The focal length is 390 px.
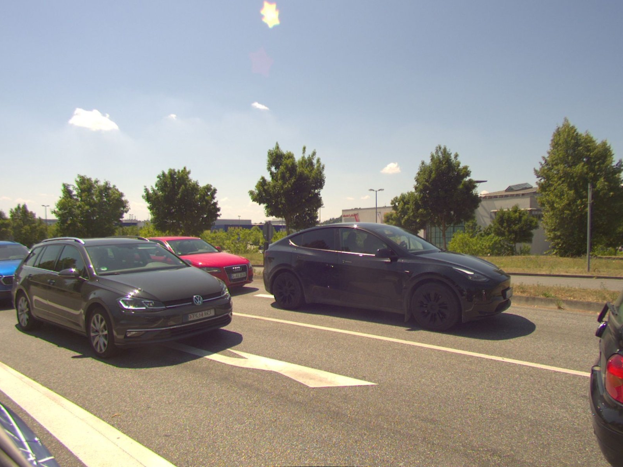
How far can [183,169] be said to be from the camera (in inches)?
1571

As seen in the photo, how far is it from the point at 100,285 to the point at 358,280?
12.3ft

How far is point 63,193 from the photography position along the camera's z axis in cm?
4130

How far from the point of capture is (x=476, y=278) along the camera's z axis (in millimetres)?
5671

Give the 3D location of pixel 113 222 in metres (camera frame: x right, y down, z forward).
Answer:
(-20.53, -1.14, 40.88)

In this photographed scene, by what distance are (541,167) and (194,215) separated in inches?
1248

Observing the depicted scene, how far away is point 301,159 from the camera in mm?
30189

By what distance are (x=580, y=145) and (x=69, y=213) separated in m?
45.2

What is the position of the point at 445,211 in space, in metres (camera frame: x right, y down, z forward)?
(10.39, -1.69, 29.76)

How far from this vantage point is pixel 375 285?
6.20m

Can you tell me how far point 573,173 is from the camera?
883 inches

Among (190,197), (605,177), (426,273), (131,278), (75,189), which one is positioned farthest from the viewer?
(75,189)

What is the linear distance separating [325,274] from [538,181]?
23.9 m

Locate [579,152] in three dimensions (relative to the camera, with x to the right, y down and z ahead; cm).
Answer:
(1584, -464, 2247)

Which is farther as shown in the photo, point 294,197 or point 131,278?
point 294,197

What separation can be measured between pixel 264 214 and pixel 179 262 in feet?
78.5

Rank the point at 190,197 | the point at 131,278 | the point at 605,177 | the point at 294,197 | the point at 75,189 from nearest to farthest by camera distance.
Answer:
the point at 131,278
the point at 605,177
the point at 294,197
the point at 190,197
the point at 75,189

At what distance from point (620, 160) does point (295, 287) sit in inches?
947

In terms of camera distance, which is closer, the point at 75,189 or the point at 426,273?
the point at 426,273

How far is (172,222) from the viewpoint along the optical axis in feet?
126

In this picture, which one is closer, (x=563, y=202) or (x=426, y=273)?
(x=426, y=273)

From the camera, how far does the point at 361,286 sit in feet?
20.8

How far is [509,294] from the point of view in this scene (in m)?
5.65
